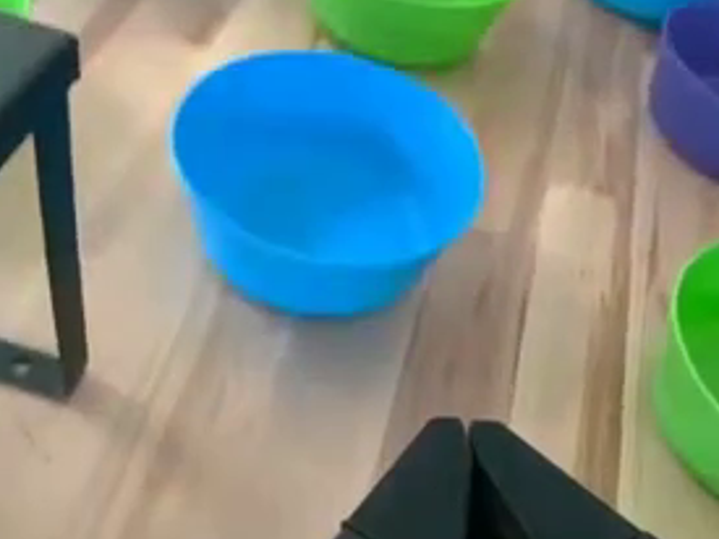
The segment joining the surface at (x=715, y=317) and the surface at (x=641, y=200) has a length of 8.4 cm.
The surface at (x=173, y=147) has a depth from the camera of 32.4 cm.
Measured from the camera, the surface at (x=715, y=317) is 36.6 cm away.
